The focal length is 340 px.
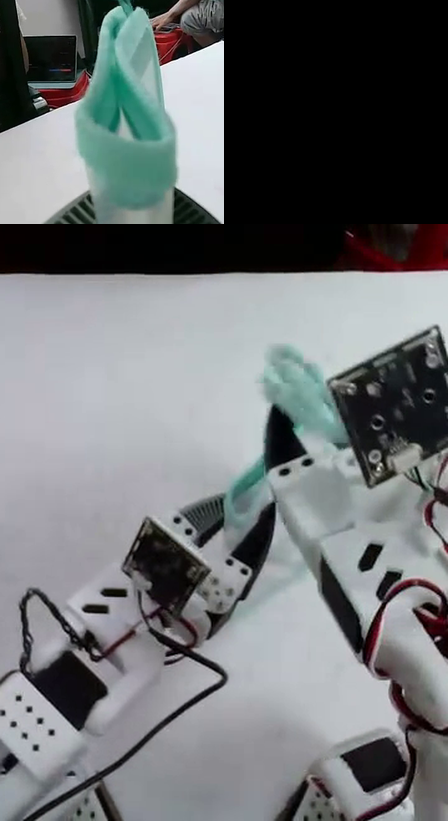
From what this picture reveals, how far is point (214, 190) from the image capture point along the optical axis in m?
0.335

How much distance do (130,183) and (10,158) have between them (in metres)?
0.361

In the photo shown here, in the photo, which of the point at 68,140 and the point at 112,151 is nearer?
the point at 112,151

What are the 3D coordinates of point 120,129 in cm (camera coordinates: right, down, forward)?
(0.2, 0.5, 9.3)

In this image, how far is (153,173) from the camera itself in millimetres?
85

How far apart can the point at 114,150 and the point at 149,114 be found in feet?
0.048

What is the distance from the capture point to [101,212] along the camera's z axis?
9.6 centimetres

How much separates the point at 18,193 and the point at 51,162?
5.3 centimetres

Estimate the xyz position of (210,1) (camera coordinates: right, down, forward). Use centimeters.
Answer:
(54.0, -61.1, 182.1)

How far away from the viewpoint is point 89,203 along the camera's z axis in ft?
0.371

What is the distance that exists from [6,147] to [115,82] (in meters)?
0.376

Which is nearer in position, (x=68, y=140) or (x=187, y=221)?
(x=187, y=221)

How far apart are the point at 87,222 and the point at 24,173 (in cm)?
30.4

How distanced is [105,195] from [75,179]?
0.291m

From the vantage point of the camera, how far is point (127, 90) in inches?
3.65

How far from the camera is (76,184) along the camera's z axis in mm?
368

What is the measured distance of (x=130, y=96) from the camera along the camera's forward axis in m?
0.092

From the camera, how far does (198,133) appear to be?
418 mm

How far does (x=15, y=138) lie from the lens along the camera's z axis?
458mm

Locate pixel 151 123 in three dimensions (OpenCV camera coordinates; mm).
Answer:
(11, 3, 89)
